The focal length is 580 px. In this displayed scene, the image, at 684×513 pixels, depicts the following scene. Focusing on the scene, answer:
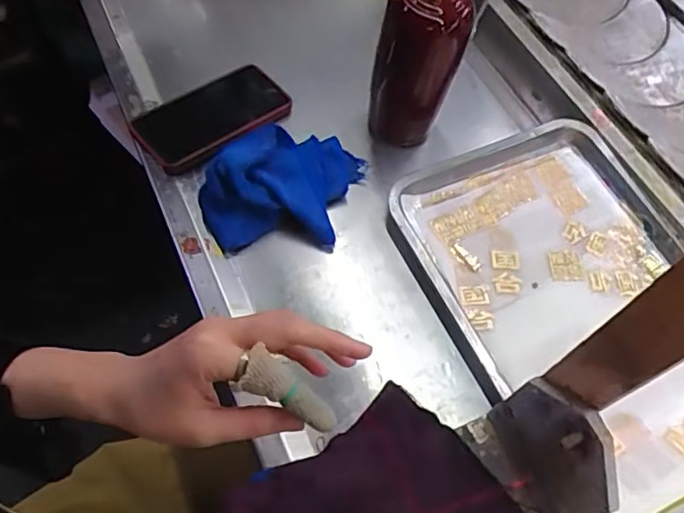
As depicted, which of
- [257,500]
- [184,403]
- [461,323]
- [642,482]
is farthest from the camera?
[461,323]

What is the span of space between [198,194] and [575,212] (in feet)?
1.284

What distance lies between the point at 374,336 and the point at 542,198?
0.242 metres

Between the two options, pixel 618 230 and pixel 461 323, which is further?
pixel 618 230

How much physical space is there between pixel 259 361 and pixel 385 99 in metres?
0.380

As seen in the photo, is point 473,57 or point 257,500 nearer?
point 257,500

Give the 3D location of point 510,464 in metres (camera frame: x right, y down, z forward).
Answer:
(0.136, 0.169, 0.474)

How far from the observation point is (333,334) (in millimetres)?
366

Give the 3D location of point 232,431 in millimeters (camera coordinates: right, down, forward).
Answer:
(-67, 108, 361)

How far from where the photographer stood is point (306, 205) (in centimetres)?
58.9

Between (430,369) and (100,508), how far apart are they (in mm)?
320

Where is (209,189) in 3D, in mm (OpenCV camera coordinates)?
(-131, -66, 579)

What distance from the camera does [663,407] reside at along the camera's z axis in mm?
524

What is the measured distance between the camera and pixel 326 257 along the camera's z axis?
578 mm

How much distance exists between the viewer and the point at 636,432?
1.652 feet

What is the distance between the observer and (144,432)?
1.191 feet

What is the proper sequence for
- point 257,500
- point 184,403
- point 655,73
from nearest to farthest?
point 184,403 < point 257,500 < point 655,73

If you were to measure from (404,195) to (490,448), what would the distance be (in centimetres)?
25.8

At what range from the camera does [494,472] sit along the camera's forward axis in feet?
1.553

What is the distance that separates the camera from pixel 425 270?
1.841 feet

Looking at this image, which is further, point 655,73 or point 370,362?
point 655,73

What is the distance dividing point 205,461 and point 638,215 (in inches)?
20.31

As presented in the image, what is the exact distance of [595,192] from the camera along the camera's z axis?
0.626m
